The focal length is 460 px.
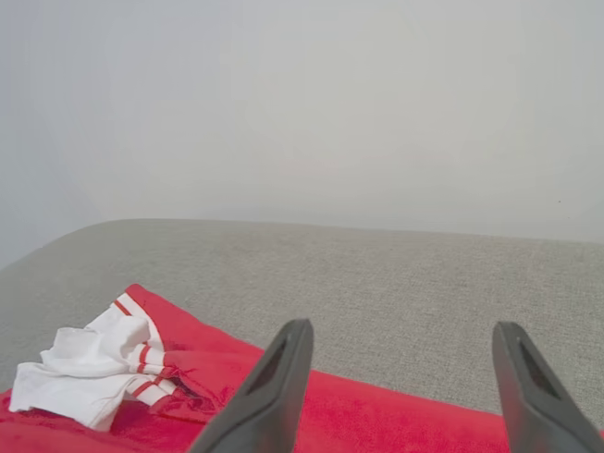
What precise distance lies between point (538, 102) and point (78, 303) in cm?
56.5

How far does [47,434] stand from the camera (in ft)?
1.028

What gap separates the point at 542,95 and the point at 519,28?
84 millimetres

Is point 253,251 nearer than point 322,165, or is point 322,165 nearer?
point 253,251

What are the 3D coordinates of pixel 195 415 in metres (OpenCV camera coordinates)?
(-0.064, 0.116, 0.288)

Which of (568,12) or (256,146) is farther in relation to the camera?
(256,146)

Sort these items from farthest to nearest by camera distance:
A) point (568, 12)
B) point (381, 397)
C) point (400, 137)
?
point (400, 137)
point (568, 12)
point (381, 397)

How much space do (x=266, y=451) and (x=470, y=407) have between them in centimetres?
21.3

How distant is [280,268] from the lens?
458 millimetres

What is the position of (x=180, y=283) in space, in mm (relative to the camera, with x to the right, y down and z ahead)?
(-118, 58, 483)

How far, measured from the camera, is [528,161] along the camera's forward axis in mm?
568

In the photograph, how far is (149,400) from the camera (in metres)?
0.297

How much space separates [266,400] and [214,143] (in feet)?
2.390

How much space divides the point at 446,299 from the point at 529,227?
34.4cm

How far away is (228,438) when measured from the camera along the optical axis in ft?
0.242

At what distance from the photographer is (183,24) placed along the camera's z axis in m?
0.694

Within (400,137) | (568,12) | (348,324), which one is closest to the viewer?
(348,324)

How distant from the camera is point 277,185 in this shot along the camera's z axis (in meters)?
0.775

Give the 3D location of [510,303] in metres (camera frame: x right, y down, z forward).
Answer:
(0.158, 0.059, 0.324)

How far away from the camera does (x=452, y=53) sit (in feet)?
1.807

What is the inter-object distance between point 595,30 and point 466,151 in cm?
20.7

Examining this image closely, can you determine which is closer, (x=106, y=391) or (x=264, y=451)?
(x=264, y=451)

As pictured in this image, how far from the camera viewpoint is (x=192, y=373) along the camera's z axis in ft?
0.986
